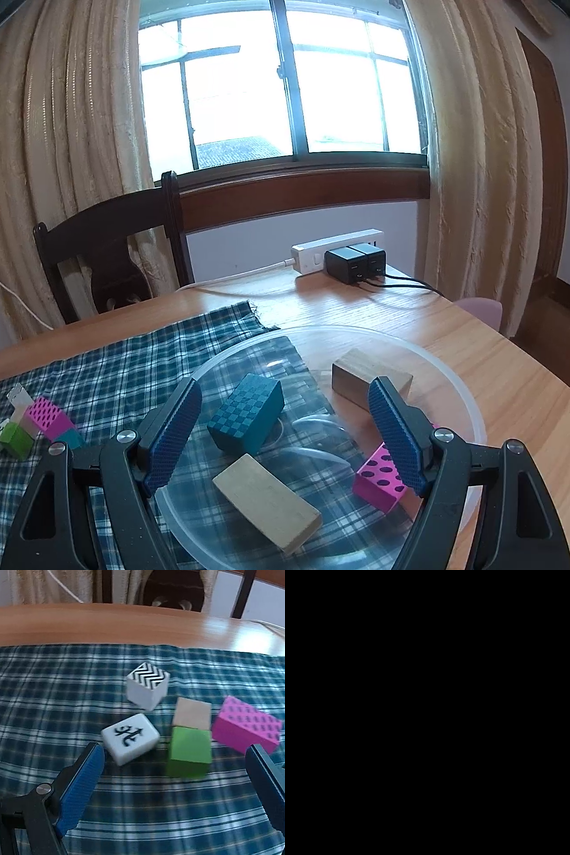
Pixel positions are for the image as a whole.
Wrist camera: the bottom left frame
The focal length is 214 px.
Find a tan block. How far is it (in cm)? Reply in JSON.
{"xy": [193, 714], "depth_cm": 17.4}
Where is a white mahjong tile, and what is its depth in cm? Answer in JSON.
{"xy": [131, 737], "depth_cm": 16.0}
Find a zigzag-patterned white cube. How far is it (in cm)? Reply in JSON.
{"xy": [148, 685], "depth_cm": 19.0}
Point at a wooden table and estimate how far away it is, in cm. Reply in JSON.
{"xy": [34, 626], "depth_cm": 28.9}
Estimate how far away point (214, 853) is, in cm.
11.7
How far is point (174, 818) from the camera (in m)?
0.135
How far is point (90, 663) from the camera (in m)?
0.242
